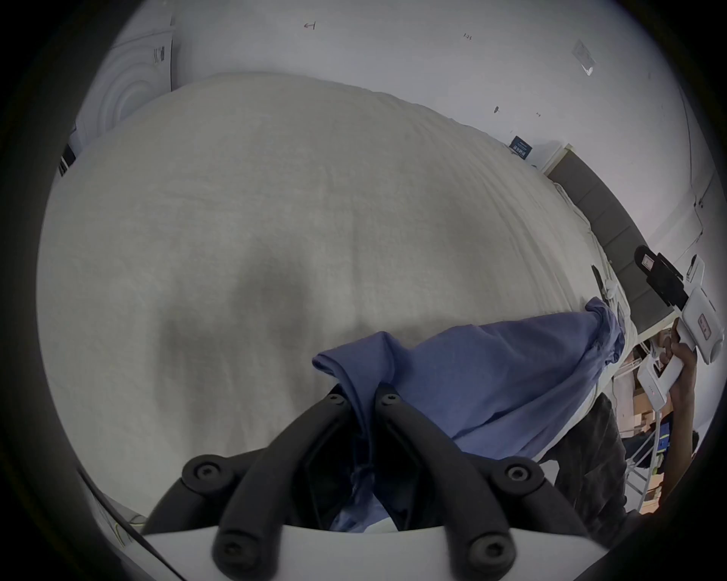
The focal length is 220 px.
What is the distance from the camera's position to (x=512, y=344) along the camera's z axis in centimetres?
17.3

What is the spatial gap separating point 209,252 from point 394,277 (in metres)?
0.14

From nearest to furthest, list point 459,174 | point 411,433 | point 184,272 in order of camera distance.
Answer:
point 411,433, point 184,272, point 459,174

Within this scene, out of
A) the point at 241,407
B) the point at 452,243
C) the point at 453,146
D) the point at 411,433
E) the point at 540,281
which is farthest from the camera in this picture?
the point at 453,146

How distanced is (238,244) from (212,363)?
86 mm

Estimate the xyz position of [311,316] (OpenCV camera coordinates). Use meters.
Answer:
(-0.033, 0.016, 0.134)

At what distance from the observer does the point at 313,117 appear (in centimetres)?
27.6

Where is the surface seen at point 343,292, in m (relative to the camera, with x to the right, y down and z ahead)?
(-0.014, 0.001, 0.149)

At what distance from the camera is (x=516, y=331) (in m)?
0.18

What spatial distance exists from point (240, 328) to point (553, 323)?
1.085ft

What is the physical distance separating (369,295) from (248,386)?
3.92 inches

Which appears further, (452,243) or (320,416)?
(452,243)

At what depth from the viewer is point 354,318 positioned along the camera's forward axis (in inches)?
5.62

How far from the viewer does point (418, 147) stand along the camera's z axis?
321 millimetres

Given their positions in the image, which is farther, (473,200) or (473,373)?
(473,200)

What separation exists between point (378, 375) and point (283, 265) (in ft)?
0.32

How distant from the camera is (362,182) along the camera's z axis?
0.21 meters

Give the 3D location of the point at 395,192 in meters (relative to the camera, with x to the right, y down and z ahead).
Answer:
(0.035, -0.112, 0.225)

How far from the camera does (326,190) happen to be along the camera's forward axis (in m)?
0.19

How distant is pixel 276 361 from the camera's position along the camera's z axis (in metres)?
0.12

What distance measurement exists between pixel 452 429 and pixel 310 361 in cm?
10.7

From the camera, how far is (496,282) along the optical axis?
0.694 ft

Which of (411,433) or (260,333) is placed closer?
(411,433)
